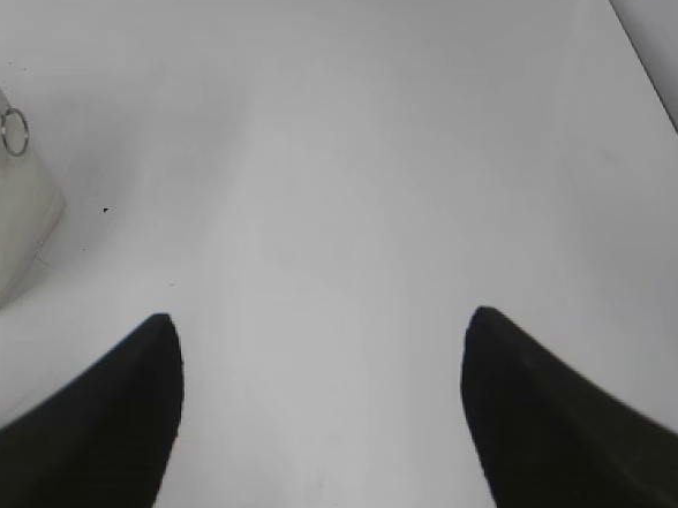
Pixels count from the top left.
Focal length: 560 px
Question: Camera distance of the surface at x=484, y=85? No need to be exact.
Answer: 49 cm

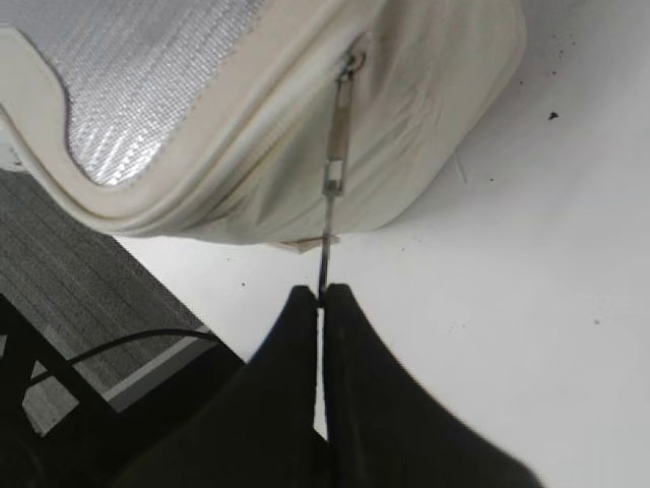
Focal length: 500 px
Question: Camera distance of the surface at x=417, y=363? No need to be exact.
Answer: 23 cm

